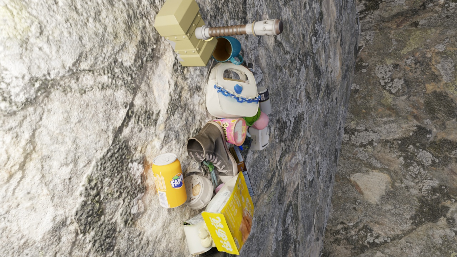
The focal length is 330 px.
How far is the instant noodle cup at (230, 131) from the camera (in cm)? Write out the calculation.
Opposite edges: (213, 120), (245, 120)
Physical size across the line of sight ≈ 11.1 cm
Apparent size = 245 − 213 = 32 px
Distance from the camera = focal length × physical size ÷ apparent size = 330 × 11.1 ÷ 32 = 114.5 cm
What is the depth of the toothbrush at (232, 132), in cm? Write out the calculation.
Opposite edges: (238, 118), (238, 146)
Physical size across the line of sight ≈ 10.7 cm
Apparent size = 146 − 118 = 28 px
Distance from the camera = focal length × physical size ÷ apparent size = 330 × 10.7 ÷ 28 = 126.1 cm
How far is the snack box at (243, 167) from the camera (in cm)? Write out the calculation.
Opposite edges: (233, 146), (253, 195)
Physical size across the line of sight ≈ 21.0 cm
Apparent size = √((253 − 233)² + (195 − 146)²) = 53 px
Distance from the camera = focal length × physical size ÷ apparent size = 330 × 21.0 ÷ 53 = 130.8 cm
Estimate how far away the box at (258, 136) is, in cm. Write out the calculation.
Opposite edges: (252, 126), (252, 150)
Physical size across the line of sight ≈ 10.2 cm
Apparent size = 150 − 126 = 24 px
Distance from the camera = focal length × physical size ÷ apparent size = 330 × 10.2 ÷ 24 = 140.2 cm
